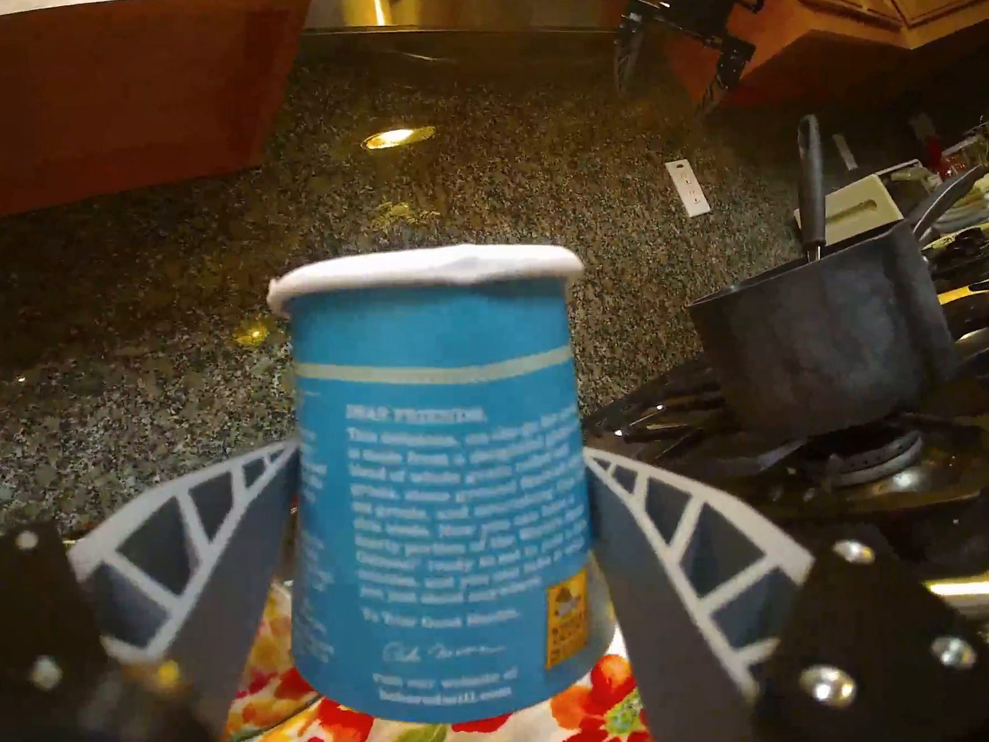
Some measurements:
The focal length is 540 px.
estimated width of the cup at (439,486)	2 inches
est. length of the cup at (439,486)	3 inches
